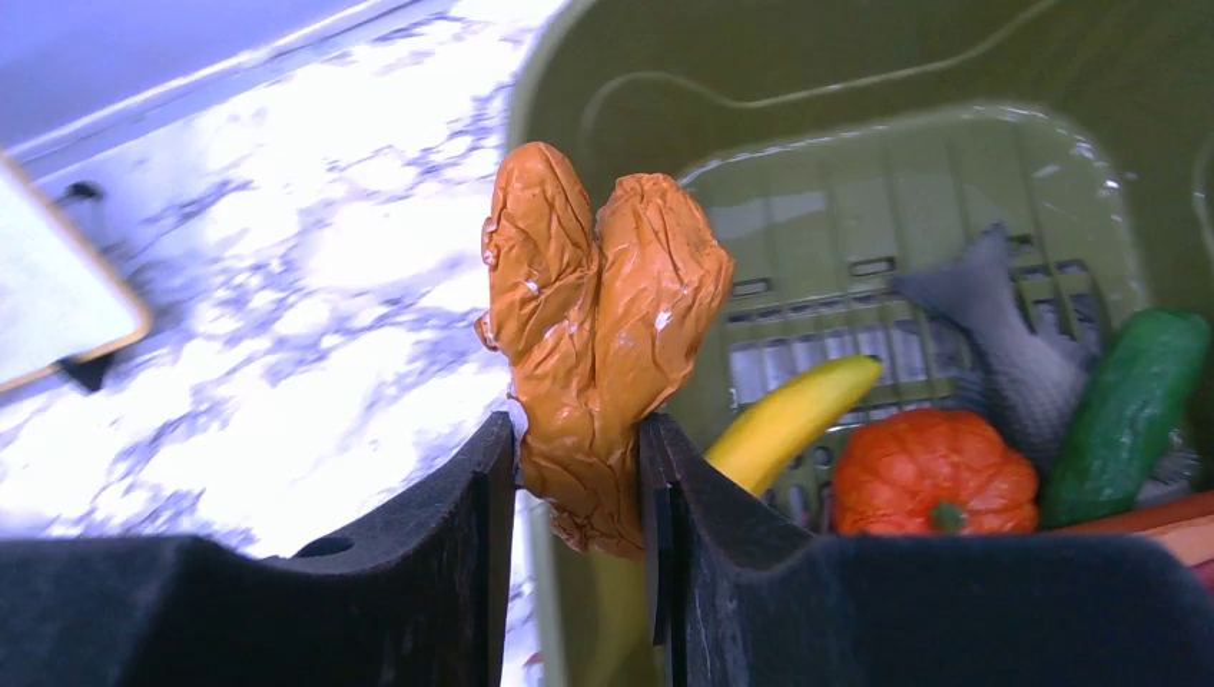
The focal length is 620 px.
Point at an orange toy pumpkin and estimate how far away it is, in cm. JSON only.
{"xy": [934, 478], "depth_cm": 24.9}
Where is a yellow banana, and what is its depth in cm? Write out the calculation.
Location: (795, 414)
Edges: (775, 392), (819, 437)
Apparent size = √((819 − 775)² + (437 − 392)²) = 63 px
Physical size ≈ 2.8 cm
Depth = focal length × physical size / apparent size = 620 × 2.8 / 63 = 27.6 cm
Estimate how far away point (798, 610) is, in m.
0.04
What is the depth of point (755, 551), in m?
0.07
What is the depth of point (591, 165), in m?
0.27
